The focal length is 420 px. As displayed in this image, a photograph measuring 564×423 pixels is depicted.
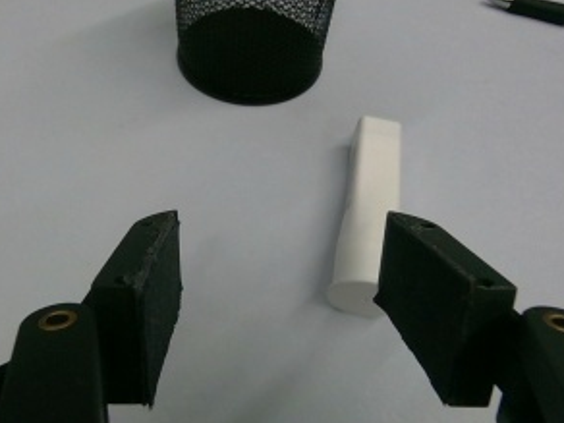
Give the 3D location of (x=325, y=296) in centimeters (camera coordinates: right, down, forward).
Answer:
(1.7, 3.4, 16.9)

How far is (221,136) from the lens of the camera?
8.29 inches

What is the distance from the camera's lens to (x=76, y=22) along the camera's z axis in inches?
9.93

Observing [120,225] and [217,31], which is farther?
[217,31]

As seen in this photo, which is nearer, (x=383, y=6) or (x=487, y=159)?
(x=487, y=159)

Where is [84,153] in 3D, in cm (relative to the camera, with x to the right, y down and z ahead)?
(-9.5, -2.8, 19.4)

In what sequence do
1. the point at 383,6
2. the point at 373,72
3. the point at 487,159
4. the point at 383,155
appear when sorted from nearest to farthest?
the point at 383,155
the point at 487,159
the point at 373,72
the point at 383,6

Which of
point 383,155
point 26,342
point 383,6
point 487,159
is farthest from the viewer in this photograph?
point 383,6

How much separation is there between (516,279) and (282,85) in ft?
0.462

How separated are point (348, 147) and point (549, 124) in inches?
4.62

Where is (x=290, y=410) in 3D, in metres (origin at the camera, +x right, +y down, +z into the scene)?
(0.003, 0.069, 0.144)

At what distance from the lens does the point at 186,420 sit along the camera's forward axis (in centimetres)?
13.8

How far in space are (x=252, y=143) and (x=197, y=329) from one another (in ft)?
0.318

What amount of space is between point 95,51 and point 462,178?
0.214 meters

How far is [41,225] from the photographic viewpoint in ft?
0.561

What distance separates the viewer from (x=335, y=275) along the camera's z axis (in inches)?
6.07

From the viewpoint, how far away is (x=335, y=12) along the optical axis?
28.5cm

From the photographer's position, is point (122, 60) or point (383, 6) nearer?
point (122, 60)

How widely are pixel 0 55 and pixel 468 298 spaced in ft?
0.883

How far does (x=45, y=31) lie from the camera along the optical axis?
9.62 inches

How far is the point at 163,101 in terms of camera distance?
0.221 m

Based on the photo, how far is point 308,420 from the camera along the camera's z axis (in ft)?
0.470

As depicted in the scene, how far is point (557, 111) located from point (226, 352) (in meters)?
0.229
